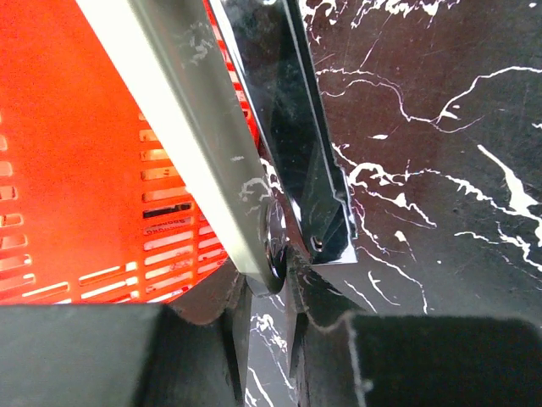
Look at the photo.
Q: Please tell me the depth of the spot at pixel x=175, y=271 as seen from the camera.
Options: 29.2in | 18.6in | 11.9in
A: 11.9in
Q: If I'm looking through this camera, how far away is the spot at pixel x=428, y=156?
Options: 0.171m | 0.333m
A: 0.171m
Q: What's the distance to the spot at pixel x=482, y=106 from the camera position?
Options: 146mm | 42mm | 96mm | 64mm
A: 146mm
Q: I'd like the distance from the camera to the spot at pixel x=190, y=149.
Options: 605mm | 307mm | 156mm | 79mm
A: 79mm
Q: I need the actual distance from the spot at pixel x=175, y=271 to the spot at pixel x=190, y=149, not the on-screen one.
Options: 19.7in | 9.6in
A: 9.6in
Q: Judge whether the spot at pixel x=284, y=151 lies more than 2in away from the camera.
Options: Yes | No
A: Yes
